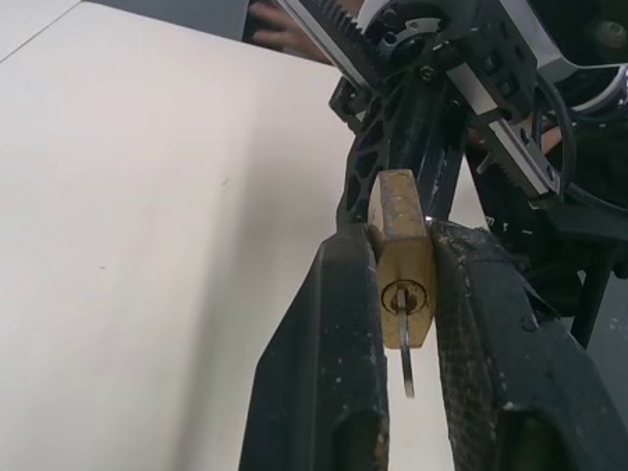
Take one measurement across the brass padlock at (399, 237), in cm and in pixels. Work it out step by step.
True size ~ 3.6 cm
Edge pixels: (390, 171), (416, 347)
Size in pixels = sqrt((416 - 390)**2 + (347 - 171)**2) = 178 px
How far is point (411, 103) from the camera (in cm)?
15.4
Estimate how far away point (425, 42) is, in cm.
16.4
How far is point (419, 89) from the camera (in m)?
0.158
